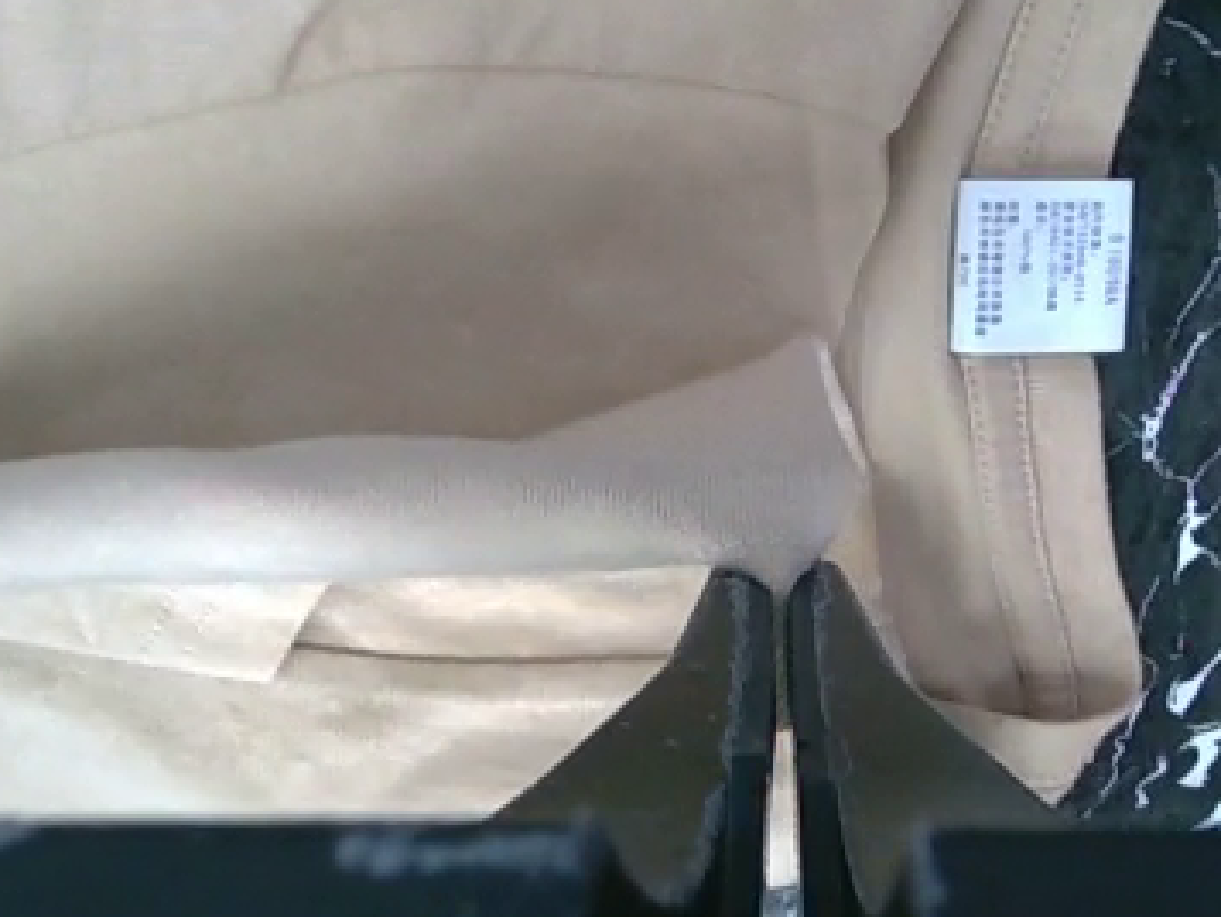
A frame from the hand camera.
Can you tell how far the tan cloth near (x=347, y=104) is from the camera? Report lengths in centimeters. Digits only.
22.6
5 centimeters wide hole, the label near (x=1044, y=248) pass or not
yes
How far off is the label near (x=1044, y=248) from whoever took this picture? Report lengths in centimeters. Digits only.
23.3
